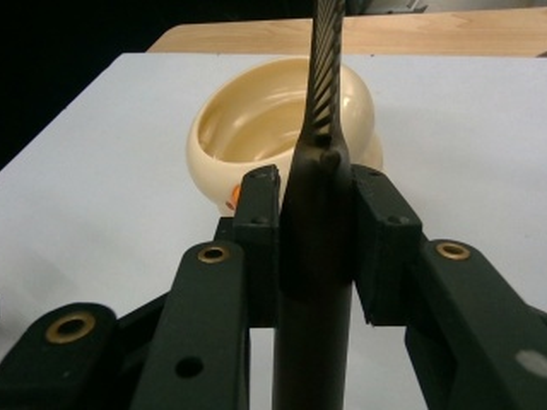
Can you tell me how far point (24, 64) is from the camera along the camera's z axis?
0.812 meters

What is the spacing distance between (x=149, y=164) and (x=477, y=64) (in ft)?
1.008

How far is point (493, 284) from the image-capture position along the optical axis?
0.064m

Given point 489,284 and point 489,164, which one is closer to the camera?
point 489,284

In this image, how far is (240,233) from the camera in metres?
0.079

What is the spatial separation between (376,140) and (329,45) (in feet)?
0.410

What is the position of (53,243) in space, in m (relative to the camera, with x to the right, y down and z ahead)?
(-0.204, 0.036, 0.350)

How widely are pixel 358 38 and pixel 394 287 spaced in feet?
1.302

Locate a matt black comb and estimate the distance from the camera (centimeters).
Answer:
[318,222], 8.7 centimeters

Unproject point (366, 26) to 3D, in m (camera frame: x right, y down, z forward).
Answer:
(0.107, -0.204, 0.419)

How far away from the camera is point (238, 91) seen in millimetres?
224

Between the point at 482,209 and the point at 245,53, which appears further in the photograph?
the point at 245,53

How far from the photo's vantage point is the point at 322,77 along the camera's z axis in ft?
0.294

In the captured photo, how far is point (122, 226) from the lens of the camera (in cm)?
33.2

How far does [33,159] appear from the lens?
458 millimetres

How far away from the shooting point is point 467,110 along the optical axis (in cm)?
27.1

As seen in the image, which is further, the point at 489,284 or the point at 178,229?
the point at 178,229

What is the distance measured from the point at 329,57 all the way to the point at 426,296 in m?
0.058
